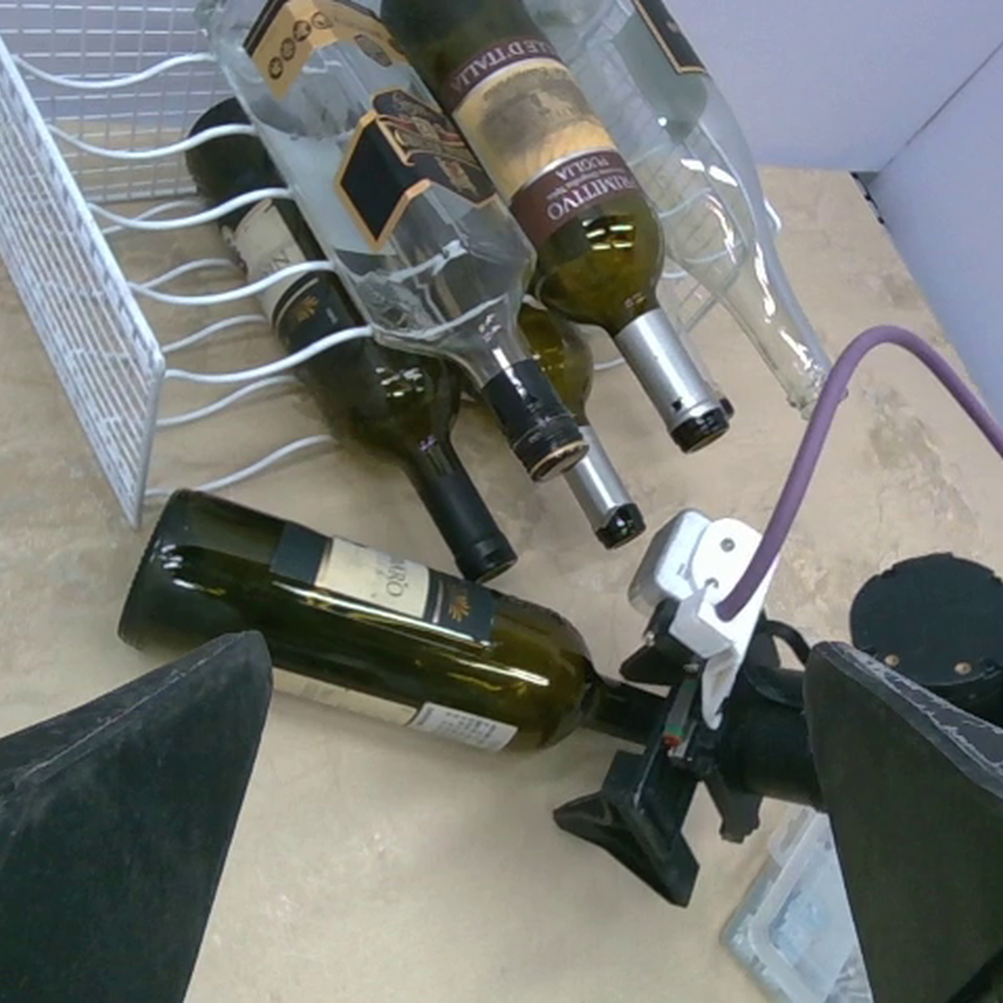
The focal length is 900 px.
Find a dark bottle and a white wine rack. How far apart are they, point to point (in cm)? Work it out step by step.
Dark bottle: at (404, 646), depth ≈ 39.2 cm
White wine rack: at (90, 74), depth ≈ 42.3 cm
Gap across the image ≈ 30.8 cm
Depth gap = 42.3 − 39.2 = 3.1 cm
Straight-line distance = √(gap across the image² + depth gap²) = √(30.8² + 3.1²) = 31.0 cm
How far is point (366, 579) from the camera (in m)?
0.39
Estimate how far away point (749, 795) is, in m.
0.39
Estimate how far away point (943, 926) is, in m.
0.10
